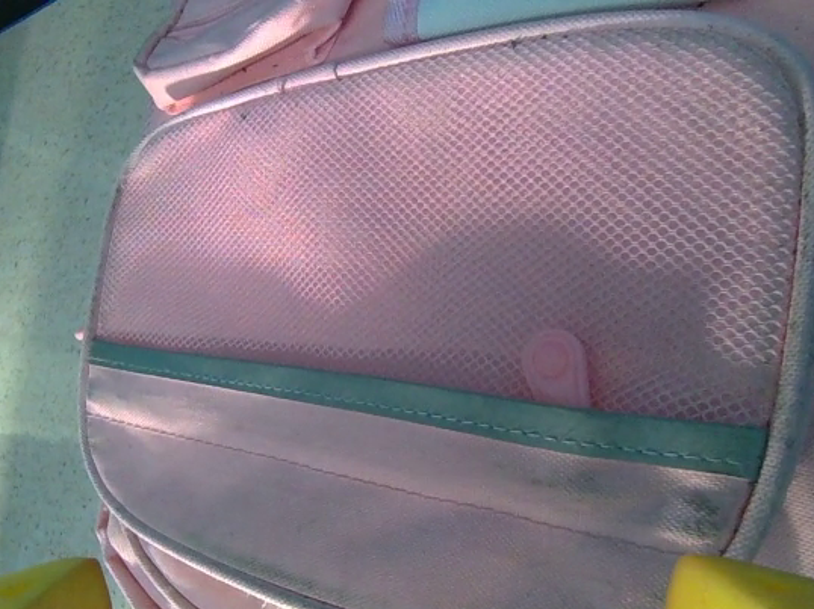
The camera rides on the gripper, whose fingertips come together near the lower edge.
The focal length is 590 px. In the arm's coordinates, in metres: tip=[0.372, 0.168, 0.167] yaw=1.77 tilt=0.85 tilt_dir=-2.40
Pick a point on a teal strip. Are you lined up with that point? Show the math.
Teal strip: at (683, 445)
Going straight down, the gripper lands at: (487, 565)
Offset right in the image ≈ 0.042 m
Offset up in the image ≈ 0.024 m
Image right, in the arm's axes = (cos(yaw), sin(yaw)) = (cos(1.77), sin(1.77)) = (-0.198, 0.980)
Image up, in the arm's axes = (-sin(yaw), cos(yaw)) = (-0.980, -0.198)
Move = offset right * image right + offset up * image up = 0.042 * (-0.198, 0.980) + 0.024 * (-0.980, -0.198) = (-0.032, 0.036) m
Target = tip + move = (0.372, 0.168) + (-0.032, 0.036) = (0.340, 0.204) m
Distance to move = sqrt((-0.032)^2 + 0.036^2) = 0.048 m
Lined up (within 0.02 m)? 0.048 >= 0.02, so no
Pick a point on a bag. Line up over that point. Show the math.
Bag: at (451, 340)
Going straight down, the gripper lands at: (487, 565)
Offset right in the image ≈ -0.006 m
Offset up in the image ≈ 0.052 m
Image right, in the arm's axes = (cos(yaw), sin(yaw)) = (cos(1.77), sin(1.77)) = (-0.198, 0.980)
Image up, in the arm's axes = (-sin(yaw), cos(yaw)) = (-0.980, -0.198)
Move = offset right * image right + offset up * image up = -0.006 * (-0.198, 0.980) + 0.052 * (-0.980, -0.198) = (-0.050, -0.016) m
Target = tip + move = (0.372, 0.168) + (-0.050, -0.016) = (0.322, 0.152) m
Distance to move = sqrt((-0.050)^2 + (-0.016)^2) = 0.052 m
Lined up before the move (within 0.02 m)? 0.052 >= 0.02, so no
